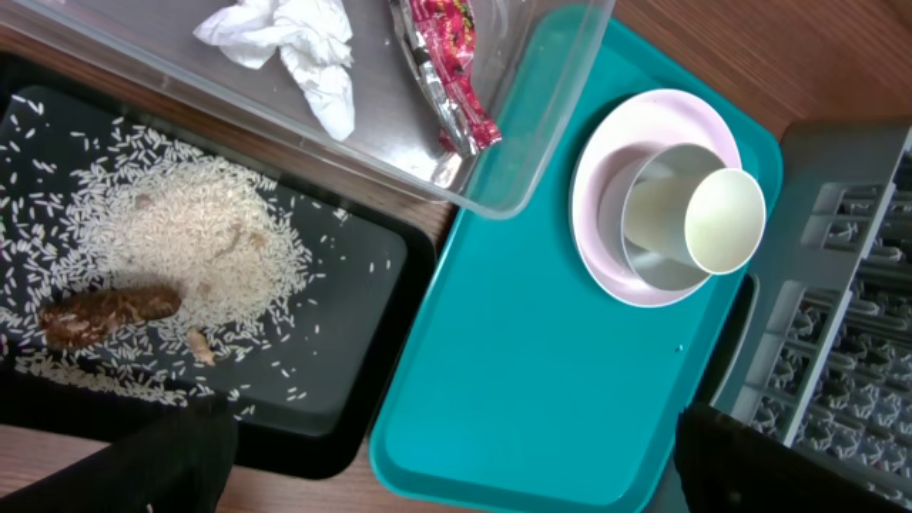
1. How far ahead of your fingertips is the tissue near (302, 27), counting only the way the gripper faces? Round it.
About 20 cm.
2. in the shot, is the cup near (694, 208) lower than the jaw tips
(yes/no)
No.
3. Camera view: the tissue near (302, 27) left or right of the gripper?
Left.
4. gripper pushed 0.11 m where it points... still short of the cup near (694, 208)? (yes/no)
Yes.
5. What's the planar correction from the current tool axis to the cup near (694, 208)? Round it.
16 cm to the right, 4 cm down.
